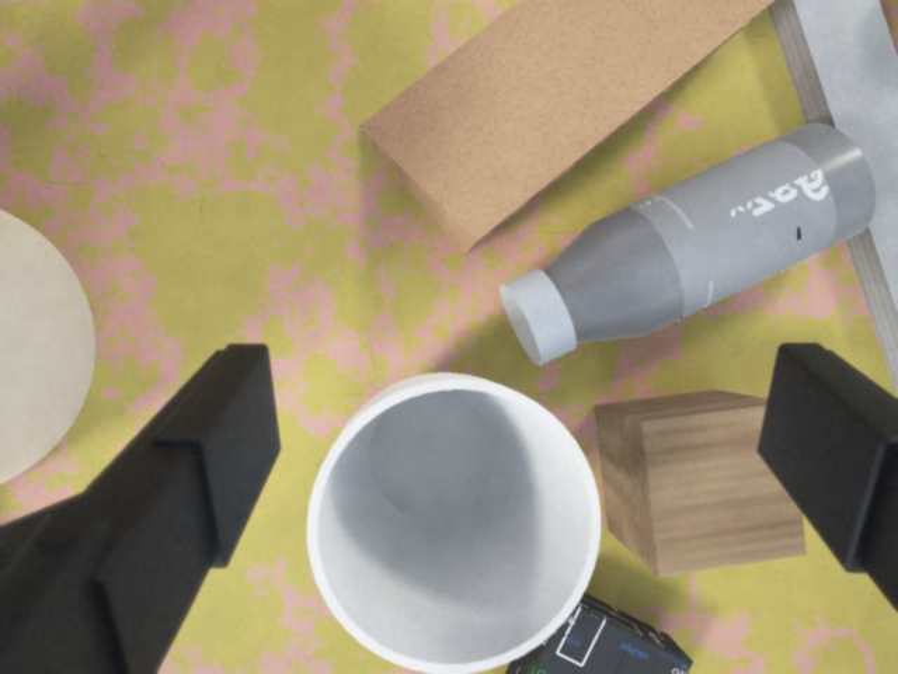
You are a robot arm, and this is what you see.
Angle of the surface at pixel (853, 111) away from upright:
90 degrees
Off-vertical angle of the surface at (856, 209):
58 degrees
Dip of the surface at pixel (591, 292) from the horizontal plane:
20 degrees
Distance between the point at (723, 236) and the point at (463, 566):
13.0 centimetres
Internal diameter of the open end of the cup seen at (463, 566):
6.2 centimetres
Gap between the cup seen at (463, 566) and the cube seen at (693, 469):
3.1 centimetres
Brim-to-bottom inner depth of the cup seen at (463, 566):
8.8 centimetres
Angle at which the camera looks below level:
85 degrees
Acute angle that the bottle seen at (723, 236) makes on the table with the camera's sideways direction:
25 degrees
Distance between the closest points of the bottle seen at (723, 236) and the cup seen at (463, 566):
1.9 centimetres
